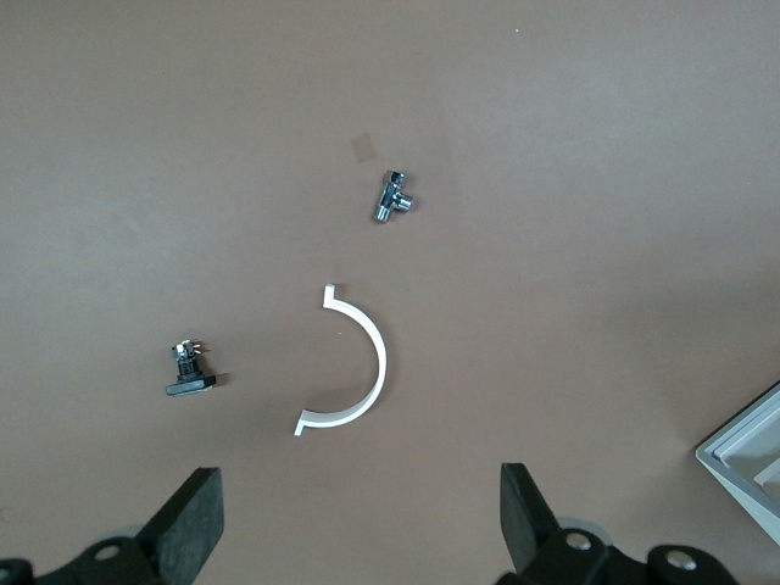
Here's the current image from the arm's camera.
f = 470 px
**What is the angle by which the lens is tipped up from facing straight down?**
9 degrees.

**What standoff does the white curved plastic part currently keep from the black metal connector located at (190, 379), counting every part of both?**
113 millimeters.

